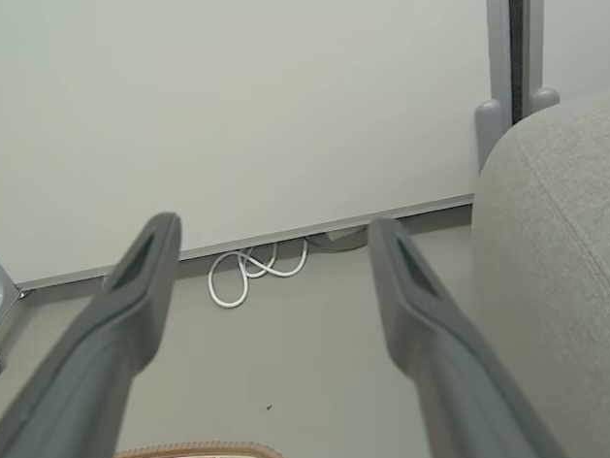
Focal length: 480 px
> how far is it pixel (293, 115) to pixel (330, 229)
Report lengths in m.
approximately 0.221 meters
> Of the two, pixel (330, 229) and pixel (293, 115), which one is farther back?
pixel (330, 229)
> ok so pixel (303, 39) and pixel (95, 429), which one is further away from the camera in this shot
pixel (303, 39)
> What depth would a depth sensor at the camera report for pixel (326, 234) (m)?
approximately 0.920 meters
